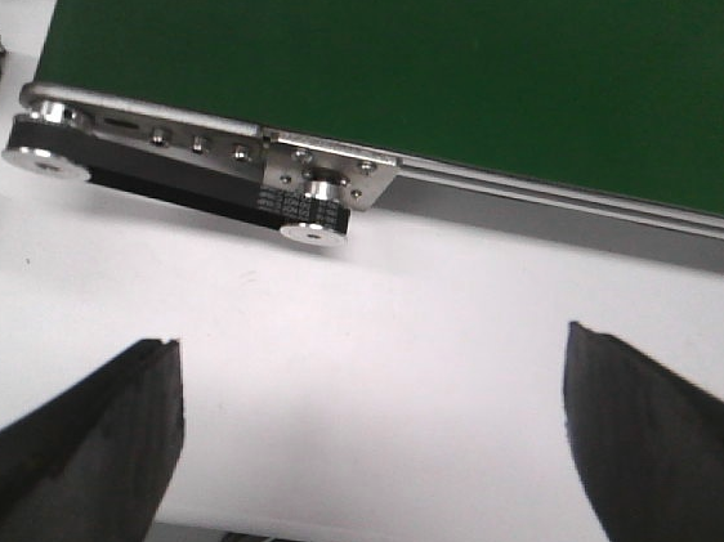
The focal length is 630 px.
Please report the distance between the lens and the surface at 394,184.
About 30.2 centimeters.
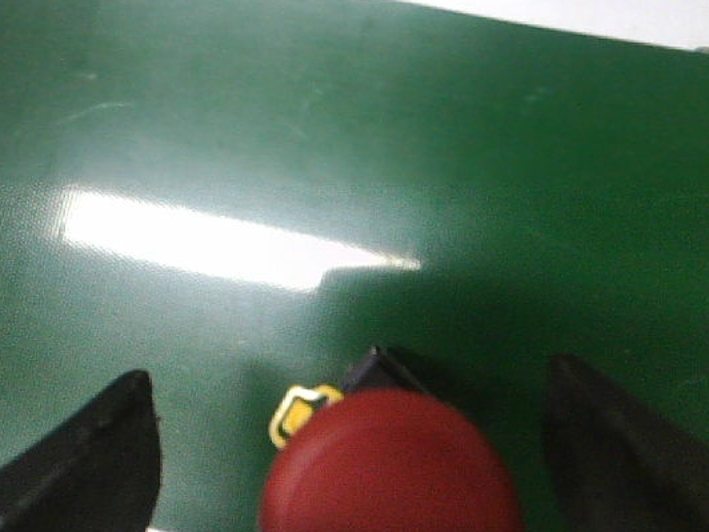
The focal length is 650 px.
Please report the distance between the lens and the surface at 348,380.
About 15.8 centimeters.
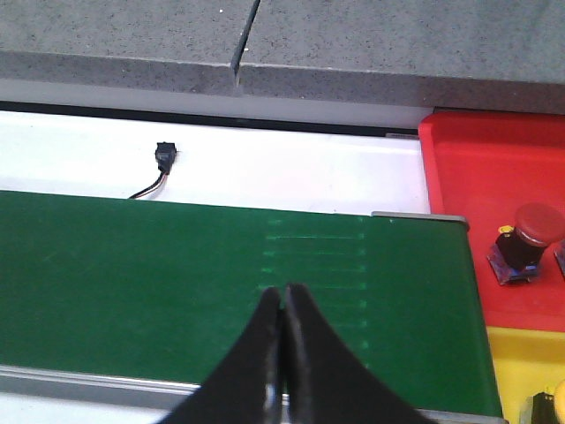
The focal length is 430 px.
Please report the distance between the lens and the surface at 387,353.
About 29.4 centimeters.
